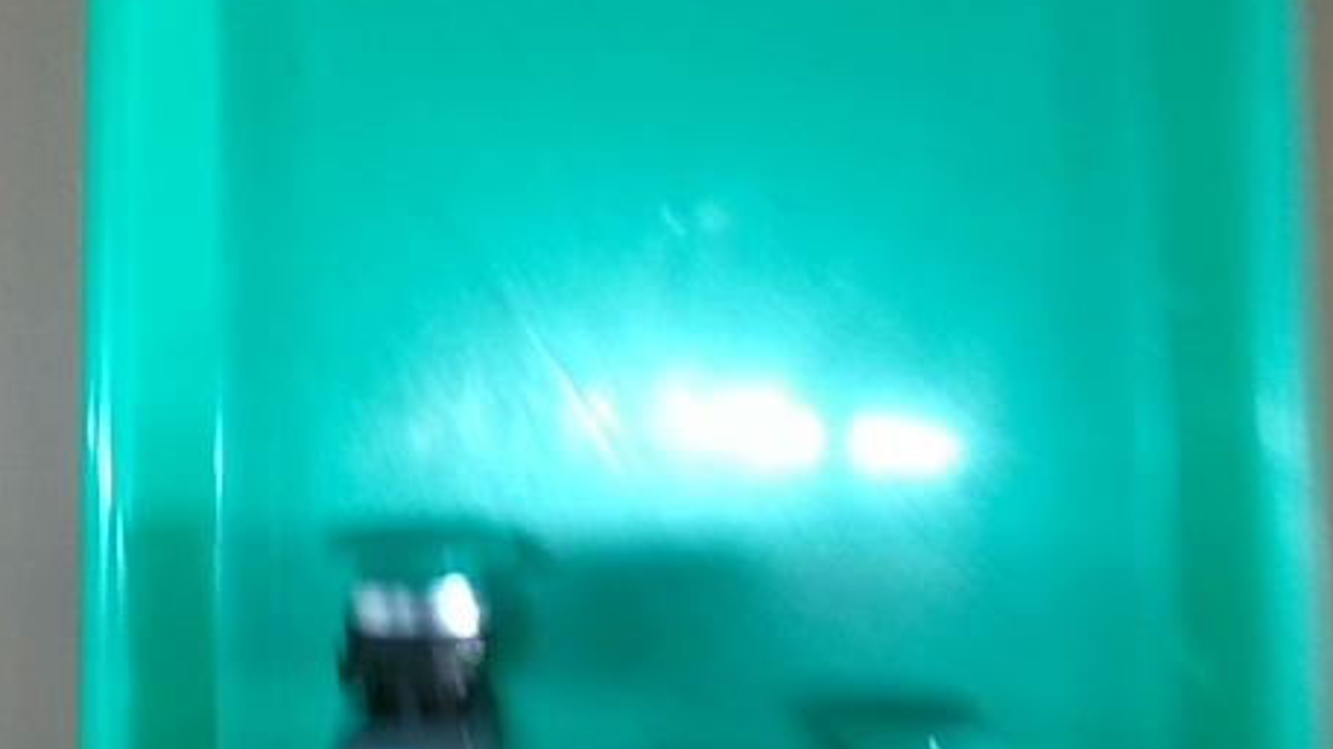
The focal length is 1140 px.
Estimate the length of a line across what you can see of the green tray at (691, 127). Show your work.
True size ≈ 25.2 cm
Edge pixels: (83, 485), (1310, 434)
Apparent size = √((1310 − 83)² + (485 − 434)²) = 1228 px
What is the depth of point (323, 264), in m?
0.264
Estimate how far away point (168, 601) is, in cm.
25.2
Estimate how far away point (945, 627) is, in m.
0.258
